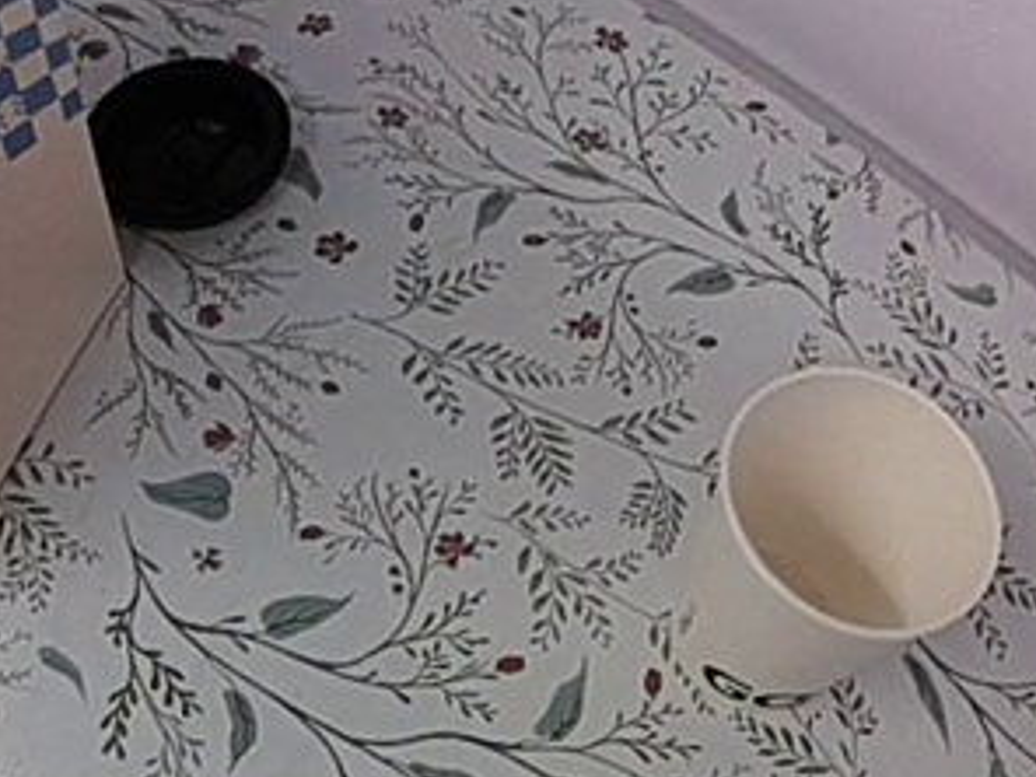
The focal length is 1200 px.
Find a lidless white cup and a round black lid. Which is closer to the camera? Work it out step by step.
Lidless white cup: pixel (838, 547), depth: about 38.6 cm
Round black lid: pixel (194, 134), depth: about 49.4 cm
Compare the depths: 38.6 < 49.4
Answer: lidless white cup
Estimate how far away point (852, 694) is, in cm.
41.9
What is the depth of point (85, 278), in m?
0.427
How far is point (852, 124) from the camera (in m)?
0.562
